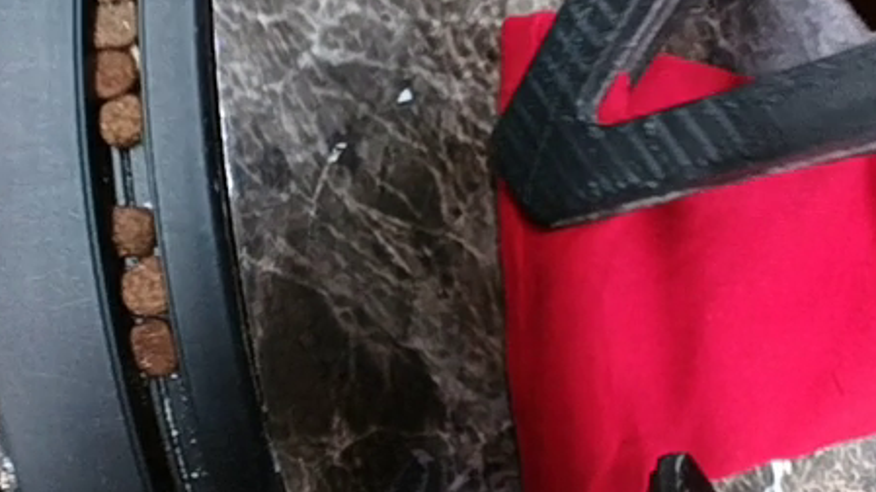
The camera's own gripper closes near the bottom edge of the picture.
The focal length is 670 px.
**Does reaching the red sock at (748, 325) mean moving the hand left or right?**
Right, no doubt.

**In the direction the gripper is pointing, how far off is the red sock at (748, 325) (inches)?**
About 1.7 inches.

